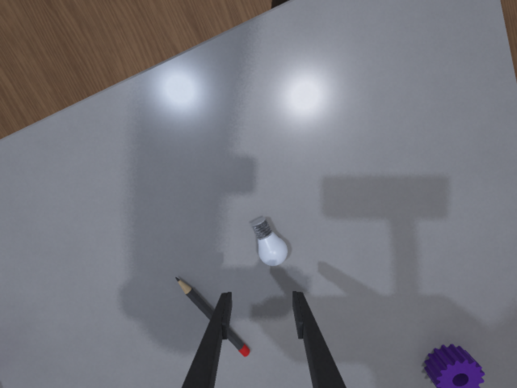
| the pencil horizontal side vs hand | left |
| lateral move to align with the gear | right 151 mm |
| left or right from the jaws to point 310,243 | right |
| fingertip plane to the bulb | 56 mm |
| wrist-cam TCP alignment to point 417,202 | right 116 mm / up 28 mm |
